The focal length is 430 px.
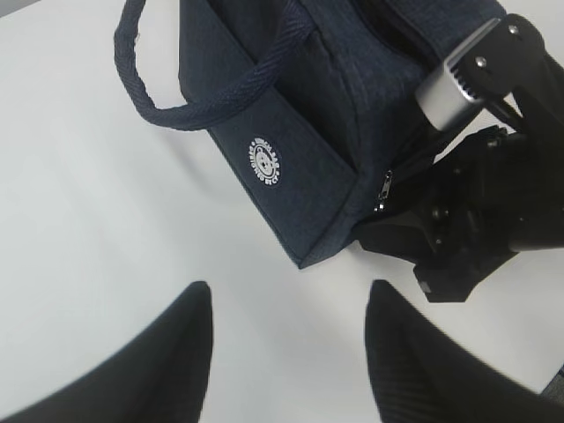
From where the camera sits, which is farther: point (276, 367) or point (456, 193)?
point (276, 367)

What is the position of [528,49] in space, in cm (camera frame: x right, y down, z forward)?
(9.3, -5.7, 16.6)

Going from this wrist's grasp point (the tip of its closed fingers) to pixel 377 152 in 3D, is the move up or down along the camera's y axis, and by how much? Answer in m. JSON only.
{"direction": "up", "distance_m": 0.054}

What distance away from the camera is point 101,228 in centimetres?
33.1

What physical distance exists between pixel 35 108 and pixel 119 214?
0.128 m

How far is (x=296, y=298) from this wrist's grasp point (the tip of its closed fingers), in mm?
205

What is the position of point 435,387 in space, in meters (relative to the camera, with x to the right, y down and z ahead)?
(0.025, 0.032, 0.073)

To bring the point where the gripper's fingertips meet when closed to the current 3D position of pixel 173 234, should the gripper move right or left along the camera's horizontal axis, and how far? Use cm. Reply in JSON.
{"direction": "left", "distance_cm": 8.9}

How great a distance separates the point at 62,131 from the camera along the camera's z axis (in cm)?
36.5

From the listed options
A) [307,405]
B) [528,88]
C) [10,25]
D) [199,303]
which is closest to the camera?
[199,303]

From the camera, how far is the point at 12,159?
35.0cm

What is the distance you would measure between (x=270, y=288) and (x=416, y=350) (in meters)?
0.244

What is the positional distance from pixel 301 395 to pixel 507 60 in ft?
0.772

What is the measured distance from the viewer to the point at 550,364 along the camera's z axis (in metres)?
0.317

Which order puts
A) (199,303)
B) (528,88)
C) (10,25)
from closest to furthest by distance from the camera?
(199,303) < (528,88) < (10,25)

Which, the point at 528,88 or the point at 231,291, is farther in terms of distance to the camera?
the point at 231,291

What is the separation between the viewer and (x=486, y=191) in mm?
197

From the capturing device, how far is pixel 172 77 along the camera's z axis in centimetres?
40.0

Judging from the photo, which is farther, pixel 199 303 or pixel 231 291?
pixel 231 291

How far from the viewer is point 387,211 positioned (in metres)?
0.239

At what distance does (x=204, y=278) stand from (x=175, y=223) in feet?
0.166

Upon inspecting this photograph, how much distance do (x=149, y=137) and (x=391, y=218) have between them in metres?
0.230

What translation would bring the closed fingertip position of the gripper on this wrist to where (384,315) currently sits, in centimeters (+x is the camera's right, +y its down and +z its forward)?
(2.1, -0.5, -1.9)

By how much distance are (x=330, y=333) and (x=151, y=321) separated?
12.8 cm

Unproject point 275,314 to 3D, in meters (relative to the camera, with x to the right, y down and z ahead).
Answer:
(-0.007, 0.084, 0.314)

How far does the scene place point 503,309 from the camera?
1.089 feet

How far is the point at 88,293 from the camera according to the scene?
1.015 feet
